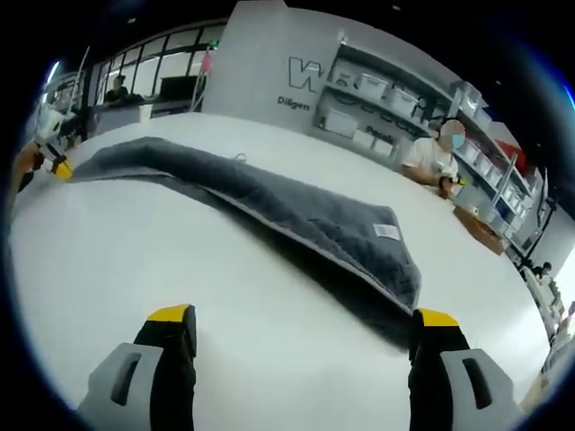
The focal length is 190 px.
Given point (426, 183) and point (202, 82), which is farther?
point (202, 82)

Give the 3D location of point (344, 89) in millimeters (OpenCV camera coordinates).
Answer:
(486, -1398, 1581)

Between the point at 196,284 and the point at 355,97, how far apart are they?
108.99 inches

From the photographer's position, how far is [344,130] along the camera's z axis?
6.779 ft

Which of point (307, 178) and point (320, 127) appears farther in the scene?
point (320, 127)

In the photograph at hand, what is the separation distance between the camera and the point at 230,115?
2322mm

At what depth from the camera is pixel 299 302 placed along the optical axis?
6.71 inches

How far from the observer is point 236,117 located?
92.62 inches

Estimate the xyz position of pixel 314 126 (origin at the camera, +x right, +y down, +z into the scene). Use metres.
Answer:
(0.230, -1.314, 2.330)

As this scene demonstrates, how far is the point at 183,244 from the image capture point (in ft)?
0.59

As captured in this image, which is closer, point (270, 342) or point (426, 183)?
point (270, 342)

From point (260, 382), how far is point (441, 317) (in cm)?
12.7

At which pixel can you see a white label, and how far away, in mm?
[386, 230], 311 mm

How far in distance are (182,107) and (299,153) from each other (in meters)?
2.70

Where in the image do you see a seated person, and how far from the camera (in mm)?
[434, 154], 1036 mm

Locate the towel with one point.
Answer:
(296, 211)

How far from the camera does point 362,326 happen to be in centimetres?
16.3

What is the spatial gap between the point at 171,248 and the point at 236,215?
4.03 inches

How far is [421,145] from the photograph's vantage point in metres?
1.07

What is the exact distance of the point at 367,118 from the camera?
2.23 meters
